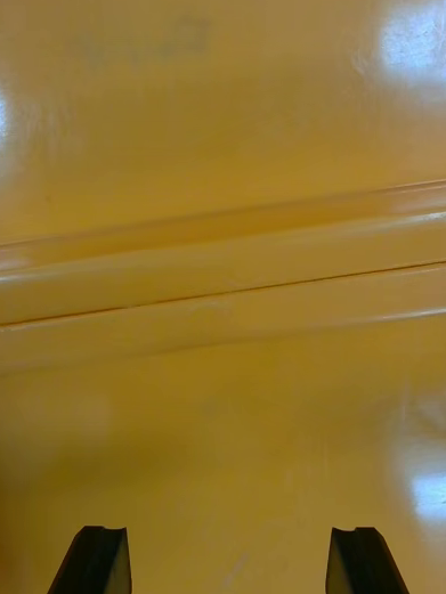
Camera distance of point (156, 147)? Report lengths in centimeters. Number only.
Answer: 18.0
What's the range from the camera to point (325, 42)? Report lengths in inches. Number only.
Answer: 6.8
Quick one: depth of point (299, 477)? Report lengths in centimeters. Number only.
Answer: 21.0
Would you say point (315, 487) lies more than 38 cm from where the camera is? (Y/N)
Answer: N
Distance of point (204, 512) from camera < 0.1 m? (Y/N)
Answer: N
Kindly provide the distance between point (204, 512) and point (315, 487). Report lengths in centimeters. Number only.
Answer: 5.5
